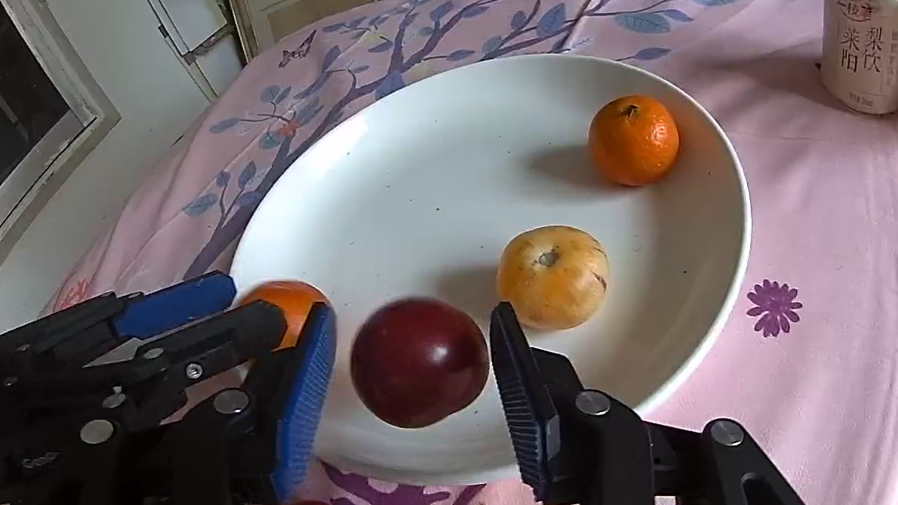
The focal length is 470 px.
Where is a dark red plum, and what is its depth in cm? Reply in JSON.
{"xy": [420, 363], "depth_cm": 10.6}
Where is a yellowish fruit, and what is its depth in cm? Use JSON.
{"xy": [552, 278], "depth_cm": 16.0}
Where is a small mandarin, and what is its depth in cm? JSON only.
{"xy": [633, 140], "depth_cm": 19.3}
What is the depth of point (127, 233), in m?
0.390
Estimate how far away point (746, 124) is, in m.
0.212
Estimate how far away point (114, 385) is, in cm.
10.8
